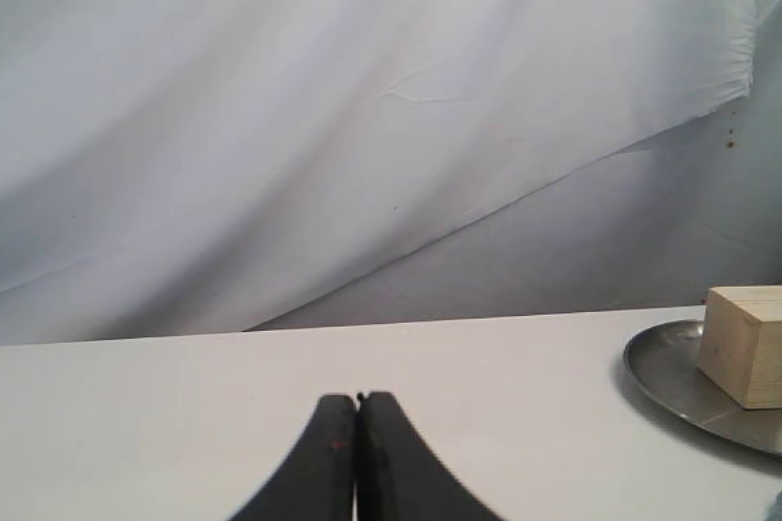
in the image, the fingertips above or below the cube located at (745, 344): below
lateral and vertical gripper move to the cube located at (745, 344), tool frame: right 25.3 centimeters, down 11.1 centimeters
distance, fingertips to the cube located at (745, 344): 40.1 centimeters
